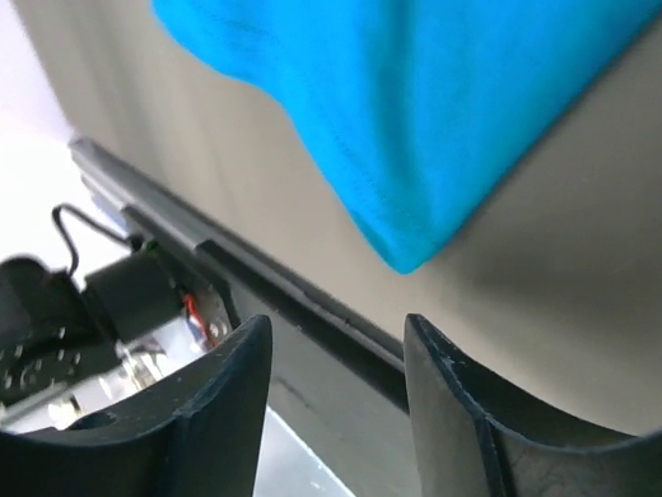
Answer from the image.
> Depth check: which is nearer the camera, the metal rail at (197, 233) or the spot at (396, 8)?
The spot at (396, 8).
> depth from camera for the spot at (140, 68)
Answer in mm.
281 millimeters.
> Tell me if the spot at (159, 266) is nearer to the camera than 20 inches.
Yes.
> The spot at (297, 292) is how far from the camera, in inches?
10 inches.
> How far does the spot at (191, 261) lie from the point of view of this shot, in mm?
351 millimeters.
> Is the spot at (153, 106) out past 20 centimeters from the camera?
Yes.
